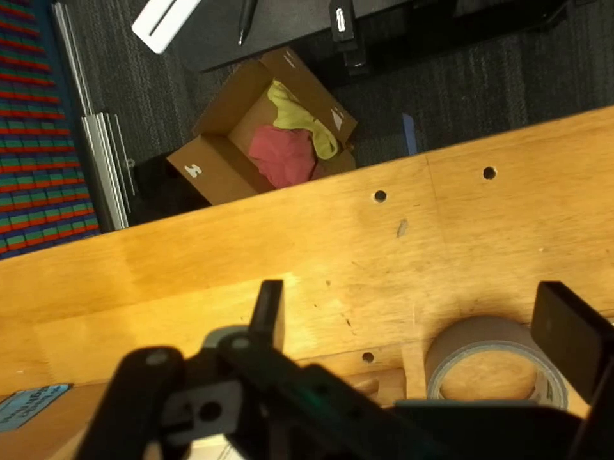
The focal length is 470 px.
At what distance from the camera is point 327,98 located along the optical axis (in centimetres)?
113.1

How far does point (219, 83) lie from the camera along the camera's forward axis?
131.1cm

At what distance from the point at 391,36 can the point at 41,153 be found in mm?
955

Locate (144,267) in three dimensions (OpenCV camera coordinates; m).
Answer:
(-0.145, 0.034, 0.426)

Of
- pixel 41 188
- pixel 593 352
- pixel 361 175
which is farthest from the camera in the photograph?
pixel 41 188

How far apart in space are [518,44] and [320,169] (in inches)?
21.96

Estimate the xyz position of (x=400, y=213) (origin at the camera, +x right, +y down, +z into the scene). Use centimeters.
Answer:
(7.2, -1.3, 36.0)

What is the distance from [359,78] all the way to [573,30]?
0.506 meters

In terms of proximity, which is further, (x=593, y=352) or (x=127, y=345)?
(x=127, y=345)

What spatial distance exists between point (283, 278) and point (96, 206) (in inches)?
47.31

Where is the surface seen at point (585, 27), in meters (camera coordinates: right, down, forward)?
(0.643, -0.468, 1.065)

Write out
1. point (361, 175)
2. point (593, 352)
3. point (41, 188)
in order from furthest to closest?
point (41, 188) > point (361, 175) > point (593, 352)

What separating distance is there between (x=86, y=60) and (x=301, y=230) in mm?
1293

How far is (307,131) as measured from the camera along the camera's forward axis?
3.811ft

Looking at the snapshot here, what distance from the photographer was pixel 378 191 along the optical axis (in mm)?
362

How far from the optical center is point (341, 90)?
122.5cm

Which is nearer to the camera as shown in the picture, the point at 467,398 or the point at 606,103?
the point at 467,398

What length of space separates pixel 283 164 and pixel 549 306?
1.059 meters

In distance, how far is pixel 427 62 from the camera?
3.804 ft

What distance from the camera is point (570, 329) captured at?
0.135 metres

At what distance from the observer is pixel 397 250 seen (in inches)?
14.41

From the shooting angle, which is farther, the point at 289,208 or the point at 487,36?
the point at 487,36

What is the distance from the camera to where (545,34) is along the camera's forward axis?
3.565 ft
